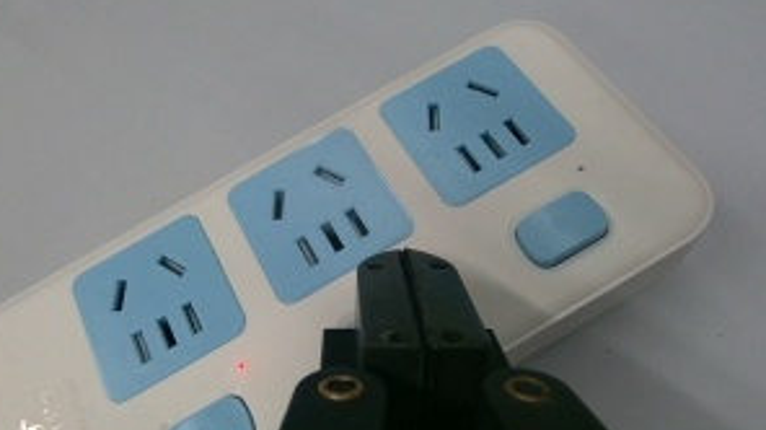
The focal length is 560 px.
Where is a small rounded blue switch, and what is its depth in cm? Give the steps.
Position in the image: (568, 224)
Endpoints: (523, 252), (598, 207)
Size in pixels = √((598 - 523)² + (252 - 207)²) = 87 px
True size ≈ 1.8 cm
Distance = focal length · true size / size in pixels = 560 · 1.8 / 87 = 11.6 cm
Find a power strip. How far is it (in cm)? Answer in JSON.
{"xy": [495, 167], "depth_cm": 12.4}
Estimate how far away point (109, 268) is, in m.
0.132
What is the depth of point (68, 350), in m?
0.126
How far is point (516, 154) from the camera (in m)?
0.125
